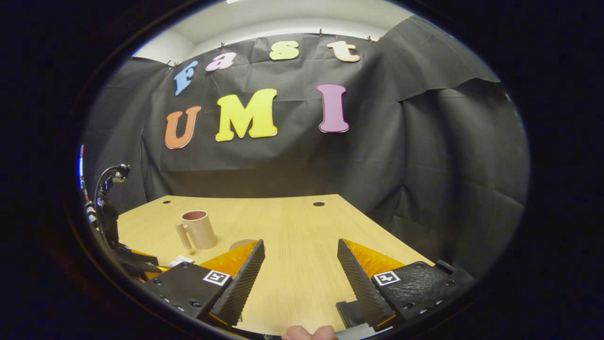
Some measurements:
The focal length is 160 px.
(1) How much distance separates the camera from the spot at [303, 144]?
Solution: 71.6 centimeters
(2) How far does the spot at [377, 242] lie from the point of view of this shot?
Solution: 31.6 centimeters
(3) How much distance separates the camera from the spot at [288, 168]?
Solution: 74.2 centimeters
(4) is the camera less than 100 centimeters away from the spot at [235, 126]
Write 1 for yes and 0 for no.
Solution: 1
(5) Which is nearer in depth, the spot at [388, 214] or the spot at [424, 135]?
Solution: the spot at [424, 135]
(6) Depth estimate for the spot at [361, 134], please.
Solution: 70.1 centimeters
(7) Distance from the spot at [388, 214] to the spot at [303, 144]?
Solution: 64.9 centimeters
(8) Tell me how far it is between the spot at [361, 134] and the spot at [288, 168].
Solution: 41.7 centimeters
